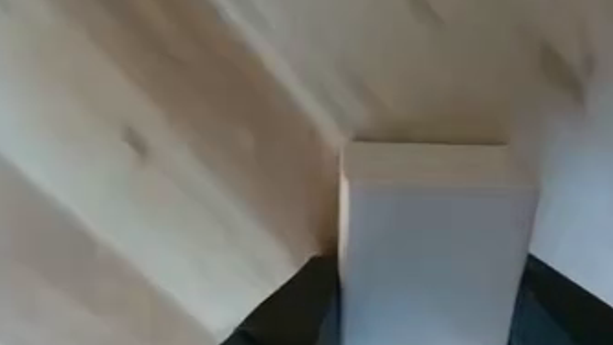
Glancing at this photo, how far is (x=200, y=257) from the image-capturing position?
11.2cm

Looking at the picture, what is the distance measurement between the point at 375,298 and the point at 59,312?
0.065 metres

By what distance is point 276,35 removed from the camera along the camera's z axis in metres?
0.090

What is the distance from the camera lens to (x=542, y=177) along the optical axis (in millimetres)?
101

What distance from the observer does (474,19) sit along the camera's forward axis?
8.8 centimetres

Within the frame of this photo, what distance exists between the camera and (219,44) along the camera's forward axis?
9.2 centimetres

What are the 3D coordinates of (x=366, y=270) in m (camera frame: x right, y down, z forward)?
(0.010, 0.015, 0.092)

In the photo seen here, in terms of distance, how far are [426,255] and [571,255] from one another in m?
0.037

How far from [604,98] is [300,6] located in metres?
0.051

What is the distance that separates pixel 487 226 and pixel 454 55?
0.027 meters

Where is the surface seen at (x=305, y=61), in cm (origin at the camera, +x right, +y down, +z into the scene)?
(0.0, -1.7, 9.2)

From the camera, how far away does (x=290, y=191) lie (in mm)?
104

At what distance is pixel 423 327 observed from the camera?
0.316 feet

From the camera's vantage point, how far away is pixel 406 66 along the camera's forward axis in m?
0.092

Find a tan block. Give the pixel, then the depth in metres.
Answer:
(426, 312), 0.095 metres
